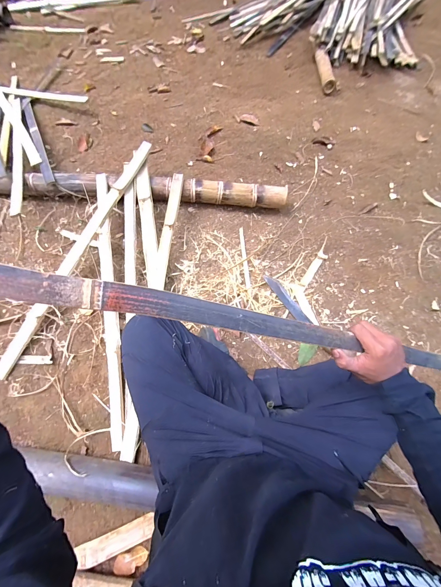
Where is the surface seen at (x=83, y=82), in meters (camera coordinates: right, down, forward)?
(-0.744, -1.146, 1.403)

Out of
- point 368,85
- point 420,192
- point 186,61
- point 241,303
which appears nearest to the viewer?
point 241,303

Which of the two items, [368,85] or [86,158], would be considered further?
[368,85]

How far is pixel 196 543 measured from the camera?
21.6cm

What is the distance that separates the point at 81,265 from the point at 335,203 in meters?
0.988

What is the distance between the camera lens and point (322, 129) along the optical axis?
3.992ft

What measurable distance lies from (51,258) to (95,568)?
905 mm

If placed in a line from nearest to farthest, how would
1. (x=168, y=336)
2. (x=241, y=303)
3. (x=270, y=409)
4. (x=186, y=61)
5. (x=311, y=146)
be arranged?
(x=168, y=336) < (x=270, y=409) < (x=241, y=303) < (x=311, y=146) < (x=186, y=61)

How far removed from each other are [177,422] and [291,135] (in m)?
1.259

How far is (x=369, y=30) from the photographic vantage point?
1.486 meters

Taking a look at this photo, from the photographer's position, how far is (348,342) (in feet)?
1.366

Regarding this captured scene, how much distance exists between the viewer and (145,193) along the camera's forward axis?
909mm

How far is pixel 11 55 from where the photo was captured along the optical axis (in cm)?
160.4

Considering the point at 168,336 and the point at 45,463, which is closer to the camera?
the point at 168,336

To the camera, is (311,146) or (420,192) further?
(311,146)

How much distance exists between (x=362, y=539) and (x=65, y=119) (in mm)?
1715

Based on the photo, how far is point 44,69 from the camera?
149.0 cm

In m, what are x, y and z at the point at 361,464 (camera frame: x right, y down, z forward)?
(0.287, 0.349, 0.526)

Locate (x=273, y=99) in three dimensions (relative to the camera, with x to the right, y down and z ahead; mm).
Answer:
(271, -995, 1324)

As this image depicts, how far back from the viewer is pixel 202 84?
1.386 m

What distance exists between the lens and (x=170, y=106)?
1305mm

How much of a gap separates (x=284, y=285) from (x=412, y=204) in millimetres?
649

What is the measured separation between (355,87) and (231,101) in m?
0.681
